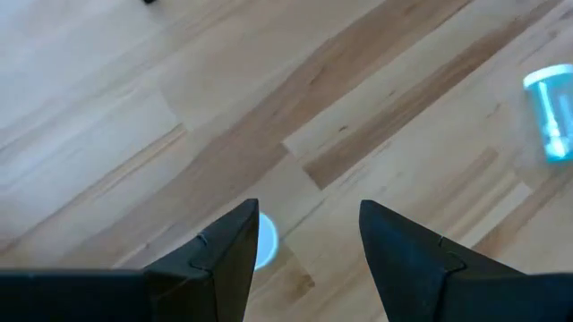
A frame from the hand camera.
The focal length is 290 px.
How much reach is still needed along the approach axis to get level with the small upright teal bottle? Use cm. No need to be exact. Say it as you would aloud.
six centimetres

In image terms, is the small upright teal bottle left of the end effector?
yes

